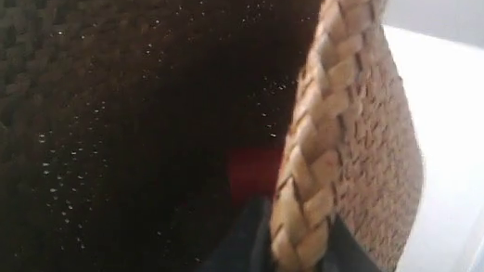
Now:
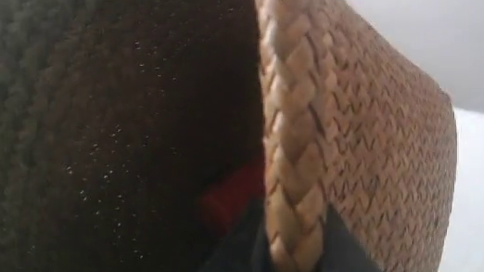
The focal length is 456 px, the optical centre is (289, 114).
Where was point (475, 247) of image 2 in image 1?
[473, 196]
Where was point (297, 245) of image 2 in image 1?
moved
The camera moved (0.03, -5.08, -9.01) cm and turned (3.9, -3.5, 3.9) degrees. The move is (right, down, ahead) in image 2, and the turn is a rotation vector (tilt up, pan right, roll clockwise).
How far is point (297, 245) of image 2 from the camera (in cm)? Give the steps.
In image 1: it moved, so can't triangulate
Depth ≈ 8.0 cm
